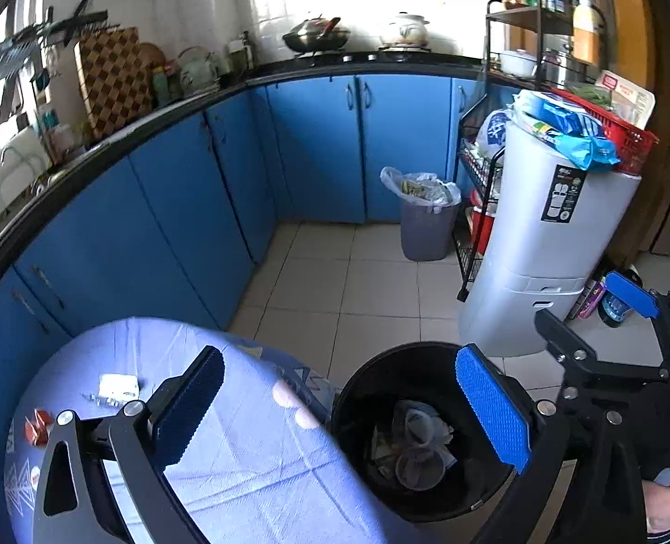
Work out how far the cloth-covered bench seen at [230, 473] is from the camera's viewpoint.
18.4 centimetres

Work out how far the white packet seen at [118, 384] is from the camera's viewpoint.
23.4 centimetres

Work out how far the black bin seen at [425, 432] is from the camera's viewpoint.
43.1 centimetres

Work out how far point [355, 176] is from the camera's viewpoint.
121.4 centimetres

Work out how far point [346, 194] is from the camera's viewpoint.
129.1 centimetres

